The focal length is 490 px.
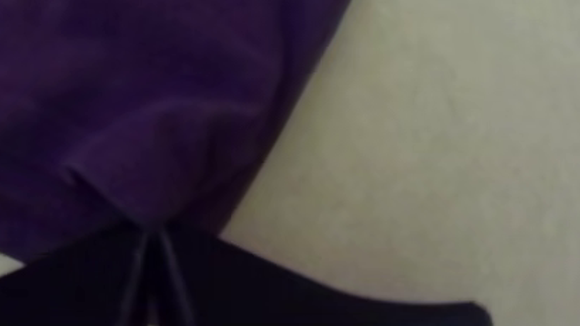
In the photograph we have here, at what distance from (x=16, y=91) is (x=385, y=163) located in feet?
0.35

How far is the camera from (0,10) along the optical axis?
0.12 metres

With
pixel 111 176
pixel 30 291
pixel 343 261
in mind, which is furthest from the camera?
pixel 343 261

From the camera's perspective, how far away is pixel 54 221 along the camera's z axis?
0.390 ft

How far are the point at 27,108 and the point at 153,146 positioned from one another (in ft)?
0.12

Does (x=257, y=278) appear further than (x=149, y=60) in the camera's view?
No

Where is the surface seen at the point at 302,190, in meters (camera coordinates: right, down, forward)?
(0.004, 0.008, 0.138)

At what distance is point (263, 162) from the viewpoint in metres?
0.14

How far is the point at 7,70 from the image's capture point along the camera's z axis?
0.12 meters

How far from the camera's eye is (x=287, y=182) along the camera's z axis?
13.7 centimetres

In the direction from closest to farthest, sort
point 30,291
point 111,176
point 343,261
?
point 30,291 < point 111,176 < point 343,261

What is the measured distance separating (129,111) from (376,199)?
7.4 centimetres

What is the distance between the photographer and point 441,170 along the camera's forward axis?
0.15 metres

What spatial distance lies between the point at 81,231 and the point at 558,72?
0.17 m

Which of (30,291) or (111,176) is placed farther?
(111,176)

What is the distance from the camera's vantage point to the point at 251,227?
133mm

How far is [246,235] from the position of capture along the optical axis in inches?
5.22

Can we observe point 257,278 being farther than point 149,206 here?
No

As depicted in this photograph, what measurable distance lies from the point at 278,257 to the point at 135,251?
6.2cm

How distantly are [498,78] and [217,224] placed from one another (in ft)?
0.34

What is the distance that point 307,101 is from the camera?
0.460 ft

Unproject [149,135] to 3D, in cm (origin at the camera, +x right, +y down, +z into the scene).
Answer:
(-3.6, -0.7, 12.1)

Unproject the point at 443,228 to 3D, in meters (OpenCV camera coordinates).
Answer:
(0.048, 0.021, 0.145)
